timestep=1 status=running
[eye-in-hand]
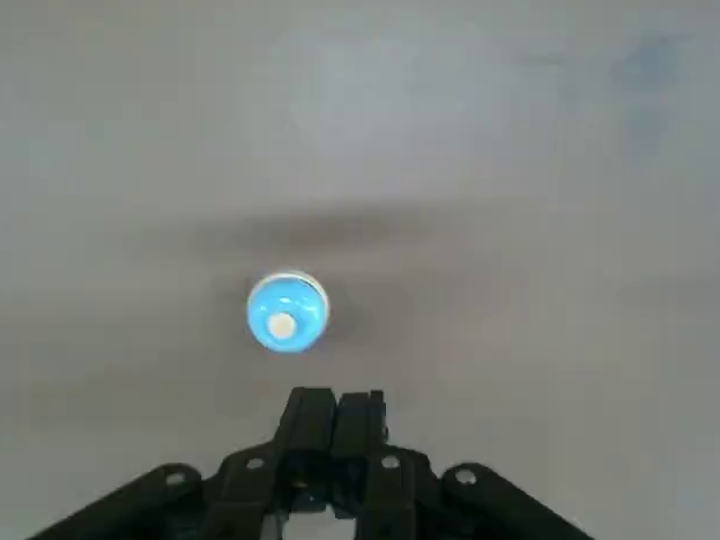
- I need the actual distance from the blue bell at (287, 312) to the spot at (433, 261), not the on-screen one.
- 12.2 cm
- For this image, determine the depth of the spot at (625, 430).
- 39.8 cm
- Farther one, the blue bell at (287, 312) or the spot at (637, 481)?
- The spot at (637, 481)
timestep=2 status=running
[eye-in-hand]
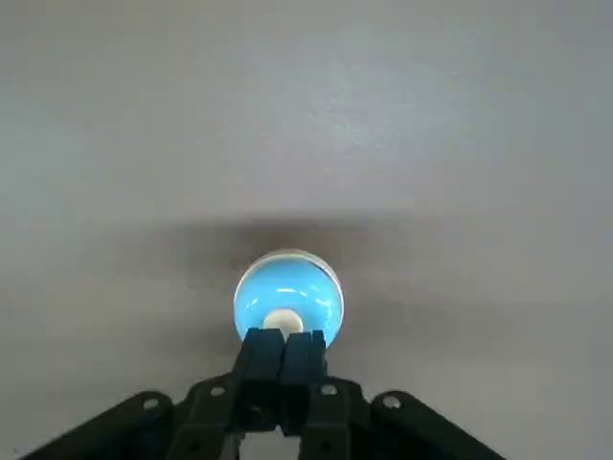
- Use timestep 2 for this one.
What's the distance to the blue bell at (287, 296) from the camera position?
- 18.9 cm
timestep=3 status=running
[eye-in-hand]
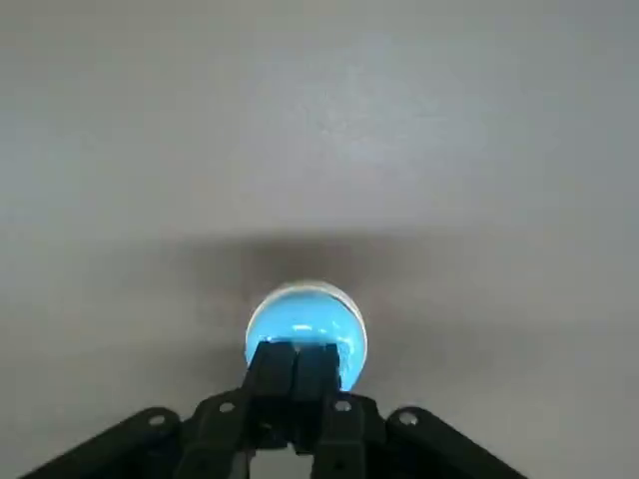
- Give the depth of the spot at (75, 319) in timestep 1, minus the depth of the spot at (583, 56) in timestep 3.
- 17.8 cm
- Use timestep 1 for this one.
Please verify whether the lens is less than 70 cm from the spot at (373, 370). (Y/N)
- Y
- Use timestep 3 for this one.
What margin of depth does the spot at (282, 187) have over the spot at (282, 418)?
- 8.4 cm
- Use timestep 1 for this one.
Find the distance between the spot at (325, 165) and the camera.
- 33.8 cm
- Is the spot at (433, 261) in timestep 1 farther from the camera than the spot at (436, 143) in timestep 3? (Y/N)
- Y
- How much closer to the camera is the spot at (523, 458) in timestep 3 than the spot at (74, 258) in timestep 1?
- 13.9 cm
